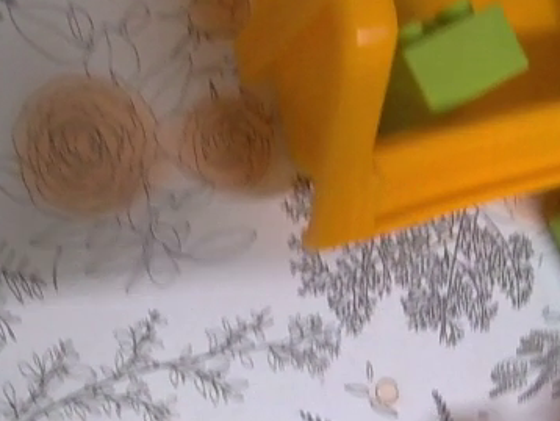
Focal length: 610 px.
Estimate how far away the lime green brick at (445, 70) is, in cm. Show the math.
Actual size ≈ 2.5 cm
Edges: (424, 22), (460, 104)
Size in the image = √((460 − 424)² + (104 − 22)²) = 90 px
Distance = focal length × actual size / size in the image = 610 × 2.5 / 90 = 16.9 cm
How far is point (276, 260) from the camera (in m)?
0.182
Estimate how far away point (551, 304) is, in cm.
19.7
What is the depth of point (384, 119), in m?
0.175
